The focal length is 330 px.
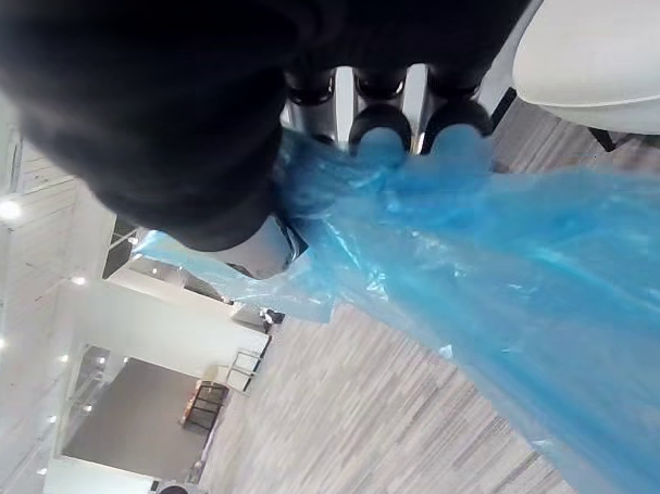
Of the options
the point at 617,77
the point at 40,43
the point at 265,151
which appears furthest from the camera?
the point at 617,77

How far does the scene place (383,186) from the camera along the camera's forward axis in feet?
0.30

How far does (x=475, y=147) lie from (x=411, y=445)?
1.23 meters

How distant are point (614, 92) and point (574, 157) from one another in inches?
22.44

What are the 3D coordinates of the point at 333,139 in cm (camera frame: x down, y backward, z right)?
(-3.1, -9.6, 0.1)

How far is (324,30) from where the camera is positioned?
0.166ft

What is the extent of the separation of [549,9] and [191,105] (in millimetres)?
877

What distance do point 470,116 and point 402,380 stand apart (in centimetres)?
135.5

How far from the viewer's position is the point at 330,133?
0.10 meters

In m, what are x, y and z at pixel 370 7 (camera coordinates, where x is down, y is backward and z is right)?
(-0.036, -0.051, 0.006)

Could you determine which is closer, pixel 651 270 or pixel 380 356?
pixel 651 270

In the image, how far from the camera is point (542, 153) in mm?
1109

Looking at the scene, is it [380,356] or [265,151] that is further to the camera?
[380,356]

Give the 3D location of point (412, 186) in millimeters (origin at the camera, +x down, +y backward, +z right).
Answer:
(-17, -91, 23)

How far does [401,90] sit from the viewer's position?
0.277 ft

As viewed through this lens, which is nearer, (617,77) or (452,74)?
(452,74)

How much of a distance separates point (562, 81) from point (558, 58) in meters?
0.05

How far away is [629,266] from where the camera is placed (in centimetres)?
8.4

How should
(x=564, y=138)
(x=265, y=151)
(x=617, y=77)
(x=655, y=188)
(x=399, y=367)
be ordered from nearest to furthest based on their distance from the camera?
1. (x=265, y=151)
2. (x=655, y=188)
3. (x=617, y=77)
4. (x=564, y=138)
5. (x=399, y=367)

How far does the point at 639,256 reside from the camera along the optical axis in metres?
0.08

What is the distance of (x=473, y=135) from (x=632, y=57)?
1.787 ft

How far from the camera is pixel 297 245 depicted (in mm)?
96

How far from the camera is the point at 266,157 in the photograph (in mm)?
66
